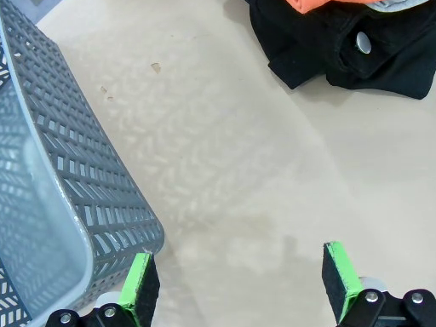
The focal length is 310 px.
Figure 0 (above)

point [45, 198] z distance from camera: 28.4 cm
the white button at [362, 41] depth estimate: 18.2 cm
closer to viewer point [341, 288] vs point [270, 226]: point [341, 288]
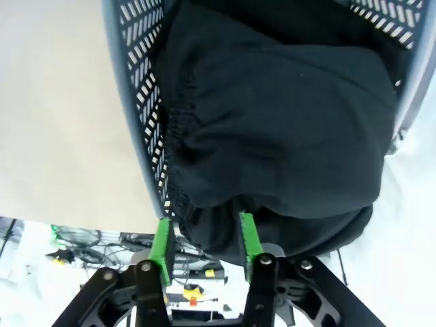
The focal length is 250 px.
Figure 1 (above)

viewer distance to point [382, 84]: 13.0 cm
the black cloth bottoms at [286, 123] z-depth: 13.9 cm
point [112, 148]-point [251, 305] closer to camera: point [251, 305]
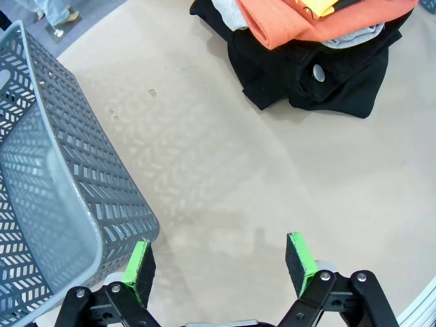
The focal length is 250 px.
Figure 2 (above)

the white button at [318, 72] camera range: 18.9 cm
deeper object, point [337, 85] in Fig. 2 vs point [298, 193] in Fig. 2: point [298, 193] in Fig. 2
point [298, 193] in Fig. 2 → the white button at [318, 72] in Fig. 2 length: 12.0 cm
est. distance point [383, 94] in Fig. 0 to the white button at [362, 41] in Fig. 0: 7.7 cm
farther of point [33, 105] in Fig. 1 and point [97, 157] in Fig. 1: point [97, 157] in Fig. 1
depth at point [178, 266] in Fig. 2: 24.6 cm
